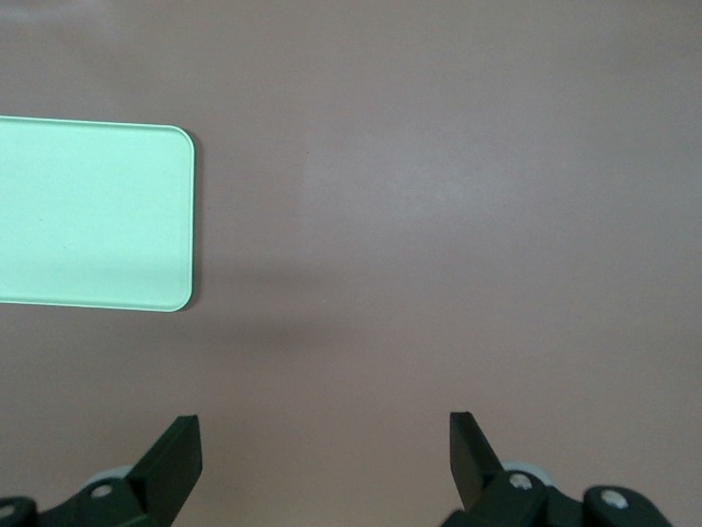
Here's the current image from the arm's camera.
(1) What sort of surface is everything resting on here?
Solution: It's a smooth, plain greyish-brown surface with a soft sheen.
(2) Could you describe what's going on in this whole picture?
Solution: A mint-green, tray-like object with rounded corners sits at the left, partly cut off by the edge of the photo. Two dark gripper fingers reach in from the bottom corners, and nothing is between them. The rest of the view is a plain, smooth surface.
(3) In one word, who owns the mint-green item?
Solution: Unknown
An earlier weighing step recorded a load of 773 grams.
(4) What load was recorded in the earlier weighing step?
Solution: The recorded load was 773 grams.
(5) What distance separates pixel (597, 212) from the tray at pixel (99, 215)?
Solution: 722 millimetres
